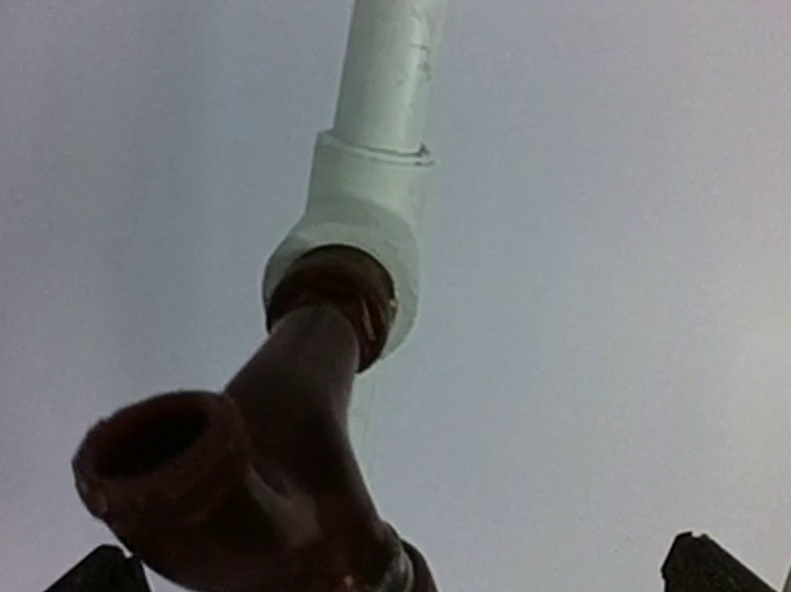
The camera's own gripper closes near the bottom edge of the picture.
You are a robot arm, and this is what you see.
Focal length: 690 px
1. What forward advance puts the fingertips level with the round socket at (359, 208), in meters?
0.096 m
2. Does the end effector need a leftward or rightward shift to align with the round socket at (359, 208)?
left
